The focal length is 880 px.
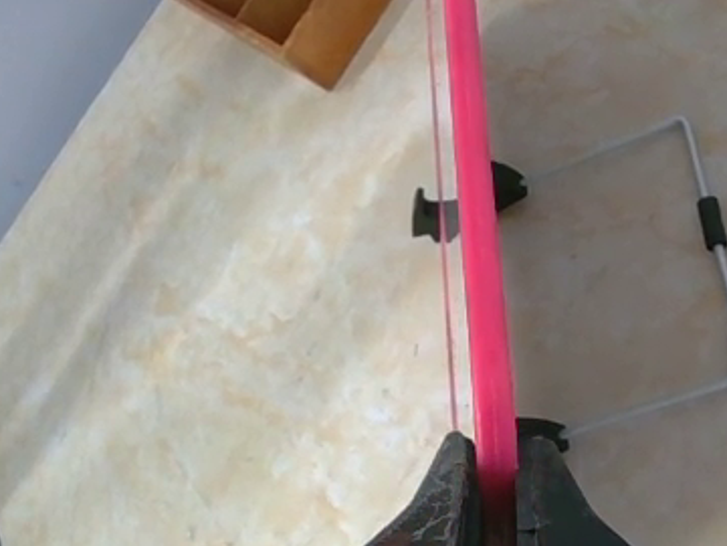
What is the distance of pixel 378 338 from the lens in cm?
53.7

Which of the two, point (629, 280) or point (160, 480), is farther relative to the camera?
point (160, 480)

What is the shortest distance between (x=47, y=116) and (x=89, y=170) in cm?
11.7

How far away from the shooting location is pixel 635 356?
40.7cm

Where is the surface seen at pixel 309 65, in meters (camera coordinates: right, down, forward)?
(-0.035, -0.148, 0.657)

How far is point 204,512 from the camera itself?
0.591m

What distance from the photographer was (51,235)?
2.989 feet

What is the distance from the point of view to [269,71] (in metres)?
0.746

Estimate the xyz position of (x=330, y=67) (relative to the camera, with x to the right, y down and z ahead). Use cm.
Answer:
(-2.1, -14.9, 66.5)

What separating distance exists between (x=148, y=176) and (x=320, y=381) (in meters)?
0.338

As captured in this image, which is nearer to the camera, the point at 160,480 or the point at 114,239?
the point at 160,480

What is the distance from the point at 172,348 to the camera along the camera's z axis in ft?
2.263

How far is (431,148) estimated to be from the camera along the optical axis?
0.569 m

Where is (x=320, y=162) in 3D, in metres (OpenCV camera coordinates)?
(-0.028, -0.078, 0.649)

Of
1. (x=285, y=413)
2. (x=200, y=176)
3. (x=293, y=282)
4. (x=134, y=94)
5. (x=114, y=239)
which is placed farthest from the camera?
(x=134, y=94)

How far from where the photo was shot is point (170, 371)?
68.0cm

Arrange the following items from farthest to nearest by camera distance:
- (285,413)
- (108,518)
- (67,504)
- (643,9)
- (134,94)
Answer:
(134,94) → (67,504) → (108,518) → (285,413) → (643,9)

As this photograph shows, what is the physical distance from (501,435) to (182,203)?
0.664 meters

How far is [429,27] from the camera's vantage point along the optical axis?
62.1cm

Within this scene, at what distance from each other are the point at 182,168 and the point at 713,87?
0.479m

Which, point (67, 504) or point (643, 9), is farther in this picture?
point (67, 504)

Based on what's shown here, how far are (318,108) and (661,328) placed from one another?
356 mm

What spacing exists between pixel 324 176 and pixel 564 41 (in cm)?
20.0
